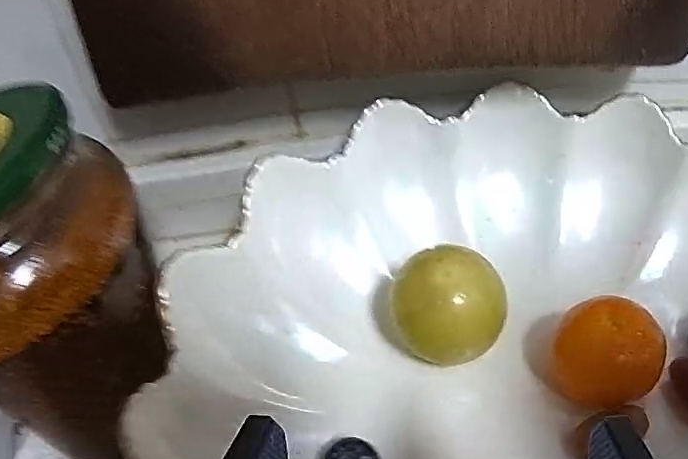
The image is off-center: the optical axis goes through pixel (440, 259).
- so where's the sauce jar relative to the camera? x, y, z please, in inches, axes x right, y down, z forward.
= (-5.0, -0.6, 5.9)
